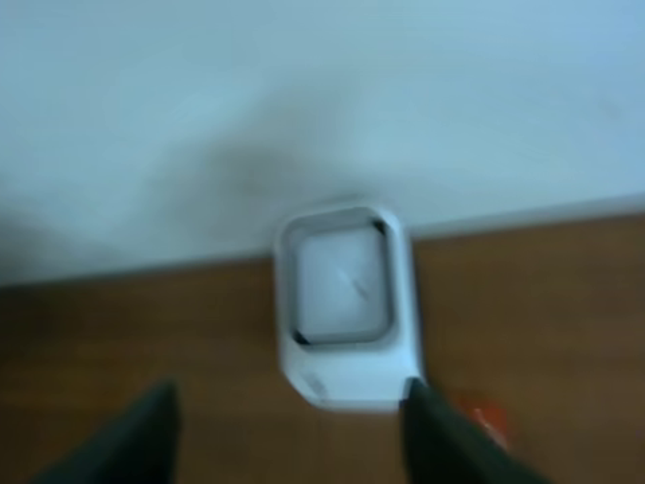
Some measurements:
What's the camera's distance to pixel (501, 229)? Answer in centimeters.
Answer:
Looks like 35.9 centimeters.
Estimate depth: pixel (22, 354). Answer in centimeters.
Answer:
49.7 centimeters from the camera.
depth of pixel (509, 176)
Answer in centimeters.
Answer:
31.5 centimeters or so.
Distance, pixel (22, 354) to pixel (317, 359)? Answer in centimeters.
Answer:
Roughly 42.1 centimeters.
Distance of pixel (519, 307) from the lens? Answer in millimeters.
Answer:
I'd estimate 322 millimeters.
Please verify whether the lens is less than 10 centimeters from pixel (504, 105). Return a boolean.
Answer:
False
